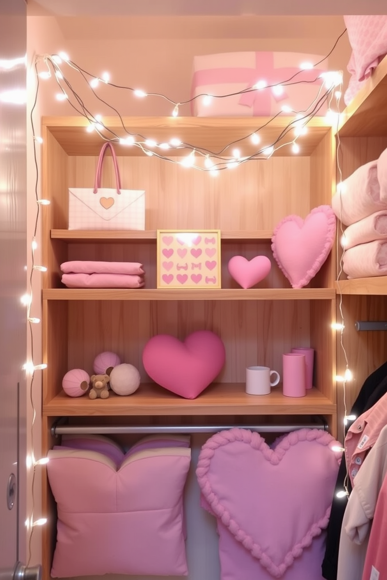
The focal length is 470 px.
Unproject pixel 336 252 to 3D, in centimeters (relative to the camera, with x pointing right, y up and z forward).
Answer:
(50, 13, 166)

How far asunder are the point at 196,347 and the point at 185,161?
2.51 ft

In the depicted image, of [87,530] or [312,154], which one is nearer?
[87,530]

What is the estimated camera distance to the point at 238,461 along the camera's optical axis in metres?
1.64

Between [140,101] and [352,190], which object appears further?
[140,101]

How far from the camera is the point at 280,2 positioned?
80 centimetres

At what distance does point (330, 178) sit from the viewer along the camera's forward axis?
168 centimetres

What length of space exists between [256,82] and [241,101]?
8 centimetres

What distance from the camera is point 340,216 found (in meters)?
1.55

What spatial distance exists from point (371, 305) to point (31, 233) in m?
1.22

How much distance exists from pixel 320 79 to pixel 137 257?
97cm

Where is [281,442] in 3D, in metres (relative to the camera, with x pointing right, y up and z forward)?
(0.32, -0.55, 1.69)

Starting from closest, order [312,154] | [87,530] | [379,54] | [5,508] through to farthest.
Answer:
[5,508]
[379,54]
[87,530]
[312,154]

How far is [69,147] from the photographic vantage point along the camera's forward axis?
1.86 metres

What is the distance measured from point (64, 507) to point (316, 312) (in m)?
1.18

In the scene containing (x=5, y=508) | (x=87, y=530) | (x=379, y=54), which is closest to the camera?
(x=5, y=508)

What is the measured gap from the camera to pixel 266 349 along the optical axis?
1.97 meters

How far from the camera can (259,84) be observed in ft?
5.41

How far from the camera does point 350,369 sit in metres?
1.67

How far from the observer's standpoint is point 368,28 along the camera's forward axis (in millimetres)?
1238

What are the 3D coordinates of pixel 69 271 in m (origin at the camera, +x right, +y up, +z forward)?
(-0.44, 0.07, 1.69)

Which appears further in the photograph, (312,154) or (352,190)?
(312,154)

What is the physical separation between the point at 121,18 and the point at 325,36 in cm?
84
